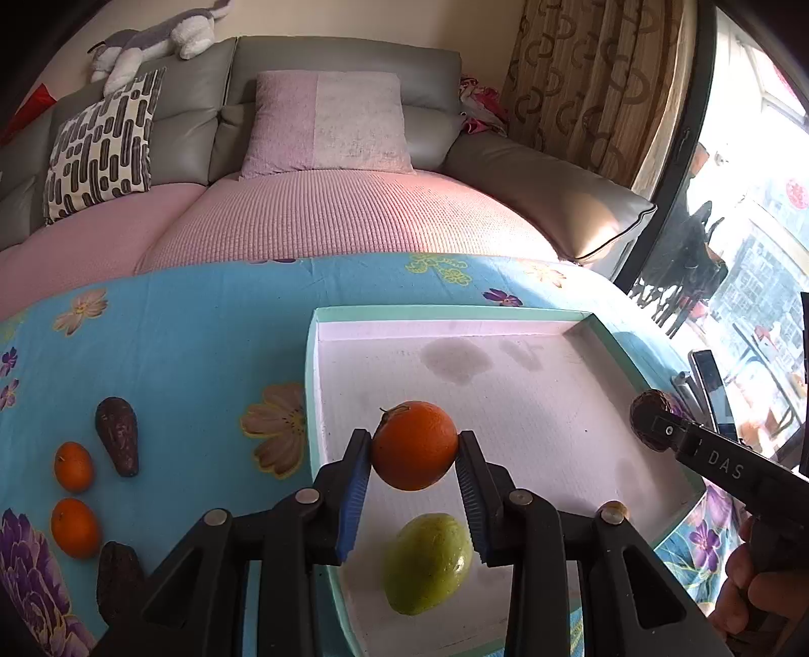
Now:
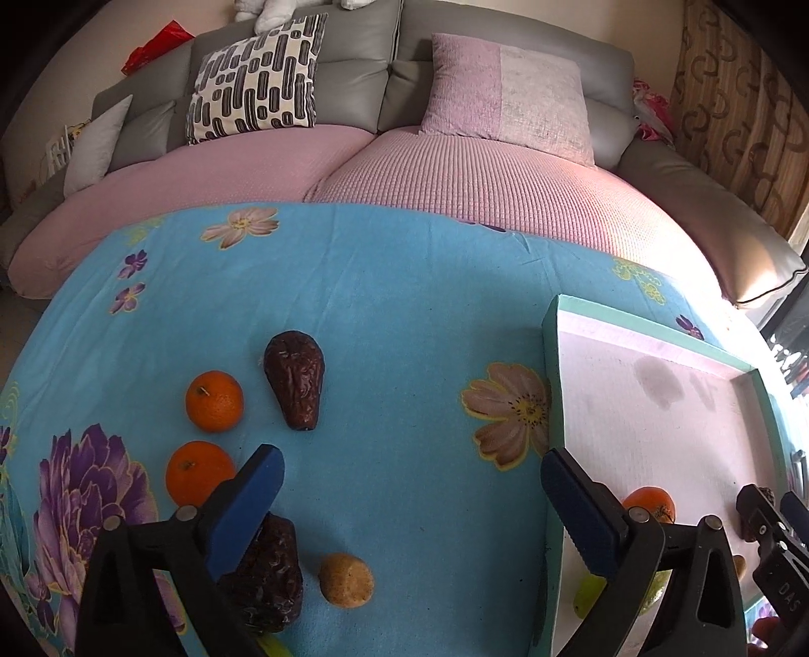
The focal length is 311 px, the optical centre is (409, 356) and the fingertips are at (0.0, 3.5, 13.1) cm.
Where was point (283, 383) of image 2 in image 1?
[109, 441]
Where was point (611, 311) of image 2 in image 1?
[385, 308]
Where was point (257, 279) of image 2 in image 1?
[93, 358]
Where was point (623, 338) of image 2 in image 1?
[404, 330]
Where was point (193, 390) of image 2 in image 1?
[57, 460]
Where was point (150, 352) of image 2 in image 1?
[31, 438]
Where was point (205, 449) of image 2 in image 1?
[70, 503]
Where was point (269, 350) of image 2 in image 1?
[97, 417]
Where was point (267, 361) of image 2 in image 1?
[97, 425]
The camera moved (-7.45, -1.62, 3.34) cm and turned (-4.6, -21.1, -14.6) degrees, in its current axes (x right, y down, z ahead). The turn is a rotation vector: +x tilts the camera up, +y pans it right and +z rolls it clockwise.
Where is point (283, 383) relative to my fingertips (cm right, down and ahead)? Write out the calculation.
Same point in image 1: (109, 441)
Lens distortion: noticeable, but triangulation still works here
With the camera's turn undone = (109, 441) rotated by (4.6, 21.1, 14.6) degrees = (273, 351)
Disparity in y = 351 - 383 = -32 px
Pixels from centre = 351 - 356 = -5 px
Depth = (focal length × move down - pixels from centre × move ahead) / disparity = (311 × (-1.62) - (-5) × 3.34) / (-32) = (-503.82 - (-16.7)) / (-32) = -487.12 / (-32) = 15.2 cm
Right of the camera ≈ -6.5 cm
Down from the camera ≈ 1.4 cm
Offset = (right, down, depth) - fingertips = (-6.5, 1.4, 15.2) - (0.0, 3.5, 13.1) = (-6.5, -2.1, 2.1) cm
Between the fingers? no
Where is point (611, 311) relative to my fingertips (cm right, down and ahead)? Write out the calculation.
Same point in image 1: (385, 308)
Lens distortion: too large to triangulate
Depth ≈ 19.1 cm
Right of the camera ≈ 14.8 cm
Down from the camera ≈ -3.3 cm
Offset = (right, down, depth) - fingertips = (14.8, -3.3, 19.1) - (0.0, 3.5, 13.1) = (14.8, -6.8, 6.0) cm
Between the fingers? no
